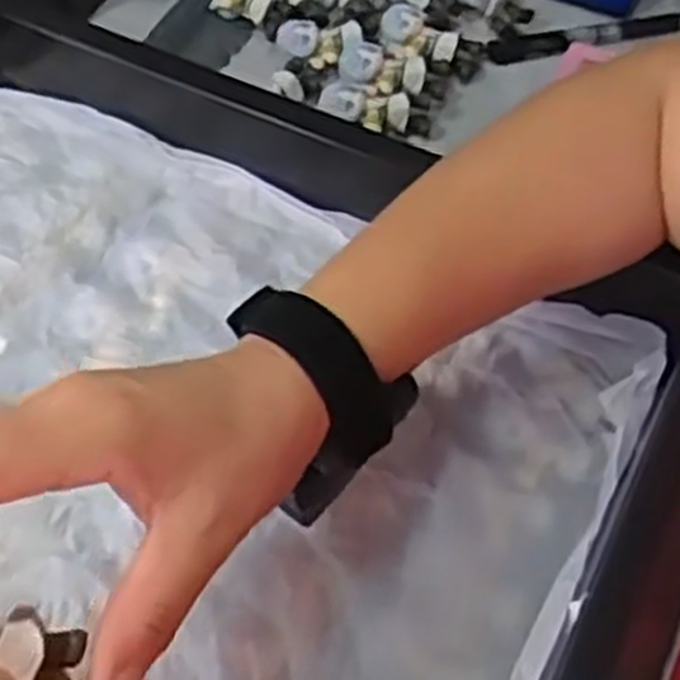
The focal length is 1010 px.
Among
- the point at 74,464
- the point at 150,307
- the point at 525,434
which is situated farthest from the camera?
the point at 150,307

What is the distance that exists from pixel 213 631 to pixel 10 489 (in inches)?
6.07

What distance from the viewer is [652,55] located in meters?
0.36

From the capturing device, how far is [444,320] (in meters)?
0.36

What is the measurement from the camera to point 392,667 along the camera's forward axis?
1.310 feet

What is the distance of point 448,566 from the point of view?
1.366ft

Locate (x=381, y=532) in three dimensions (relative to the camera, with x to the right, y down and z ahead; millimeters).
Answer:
(17, 78, 420)

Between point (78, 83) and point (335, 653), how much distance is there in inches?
12.17

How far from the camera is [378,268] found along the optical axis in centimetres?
36.1

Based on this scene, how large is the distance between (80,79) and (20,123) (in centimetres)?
5.0

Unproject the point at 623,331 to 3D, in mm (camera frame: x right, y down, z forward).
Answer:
(124, -4, 439)

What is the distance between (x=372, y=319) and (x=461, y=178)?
6.3cm

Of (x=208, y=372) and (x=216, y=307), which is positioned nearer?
(x=208, y=372)

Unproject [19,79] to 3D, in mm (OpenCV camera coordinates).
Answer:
(-177, -144, 554)

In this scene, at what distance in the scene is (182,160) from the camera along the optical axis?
514 millimetres

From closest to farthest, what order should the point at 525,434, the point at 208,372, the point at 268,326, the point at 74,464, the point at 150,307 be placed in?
the point at 74,464
the point at 208,372
the point at 268,326
the point at 525,434
the point at 150,307

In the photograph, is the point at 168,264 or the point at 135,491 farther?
the point at 168,264

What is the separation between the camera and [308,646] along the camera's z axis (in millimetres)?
401

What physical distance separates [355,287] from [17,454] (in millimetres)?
133

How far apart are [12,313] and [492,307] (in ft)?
0.81

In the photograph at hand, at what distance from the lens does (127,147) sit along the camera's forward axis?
1.716 ft

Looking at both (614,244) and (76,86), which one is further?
(76,86)

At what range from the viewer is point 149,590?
0.949ft
